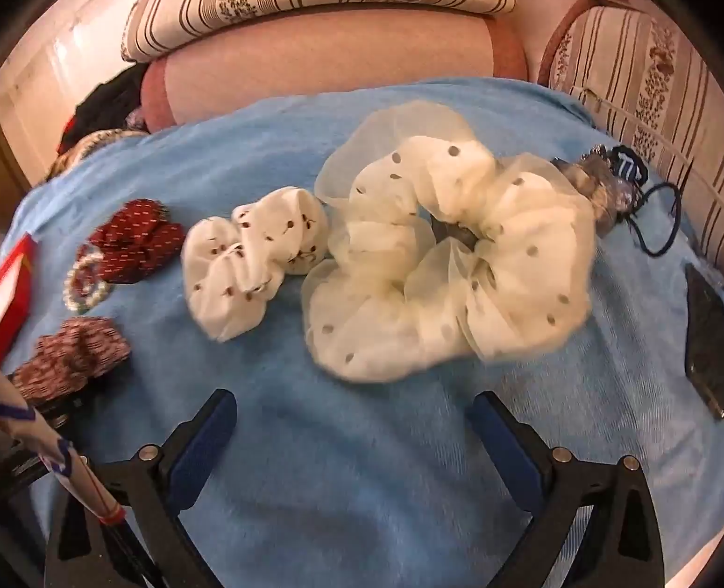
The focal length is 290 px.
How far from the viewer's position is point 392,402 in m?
0.107

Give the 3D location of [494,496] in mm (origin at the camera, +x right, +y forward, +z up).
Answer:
(51, 79, -75)

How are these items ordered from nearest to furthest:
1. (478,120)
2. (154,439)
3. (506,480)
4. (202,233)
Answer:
1. (506,480)
2. (154,439)
3. (202,233)
4. (478,120)

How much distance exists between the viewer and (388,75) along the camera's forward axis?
400mm

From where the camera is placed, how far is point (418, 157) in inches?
3.77

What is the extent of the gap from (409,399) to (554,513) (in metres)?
0.074

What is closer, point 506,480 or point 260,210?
point 506,480

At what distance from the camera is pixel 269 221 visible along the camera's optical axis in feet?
0.374

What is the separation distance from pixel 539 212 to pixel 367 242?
6.8 cm

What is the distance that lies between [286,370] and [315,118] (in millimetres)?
291

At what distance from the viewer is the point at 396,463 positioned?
0.291 feet

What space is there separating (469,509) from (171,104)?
681 millimetres

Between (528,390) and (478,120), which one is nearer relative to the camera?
(528,390)

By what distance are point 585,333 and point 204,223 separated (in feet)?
0.693

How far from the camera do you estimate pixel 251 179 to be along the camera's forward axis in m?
0.206

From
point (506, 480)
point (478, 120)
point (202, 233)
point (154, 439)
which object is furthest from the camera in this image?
point (478, 120)

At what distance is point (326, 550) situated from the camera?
7.2 cm

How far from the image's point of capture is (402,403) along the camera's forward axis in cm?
10.7

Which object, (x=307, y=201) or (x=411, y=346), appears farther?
(x=307, y=201)

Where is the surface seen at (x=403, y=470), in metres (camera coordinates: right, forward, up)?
(0.015, 0.086, -0.062)

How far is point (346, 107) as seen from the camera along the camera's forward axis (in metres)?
0.307

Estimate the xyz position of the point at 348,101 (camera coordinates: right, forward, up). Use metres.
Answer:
(-0.016, 0.325, 0.262)

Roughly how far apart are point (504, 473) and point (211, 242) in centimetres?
15.9
